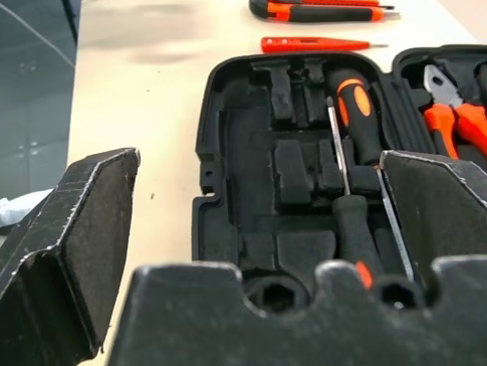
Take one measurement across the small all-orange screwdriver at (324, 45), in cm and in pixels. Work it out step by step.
Real span ≈ 12.6 cm
Edge pixels: (261, 45), (387, 45)
Span in the image = 387 − 261 = 126 px
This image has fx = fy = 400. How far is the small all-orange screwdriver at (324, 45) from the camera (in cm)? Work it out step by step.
Depth = focal length × real span ÷ span in the image = 400 × 12.6 ÷ 126 = 40.0 cm
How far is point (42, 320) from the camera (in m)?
0.057
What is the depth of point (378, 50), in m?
0.385
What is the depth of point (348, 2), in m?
0.418
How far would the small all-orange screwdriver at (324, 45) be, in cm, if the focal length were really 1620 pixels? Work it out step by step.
Depth = focal length × real span ÷ span in the image = 1620 × 12.6 ÷ 126 = 162.0 cm
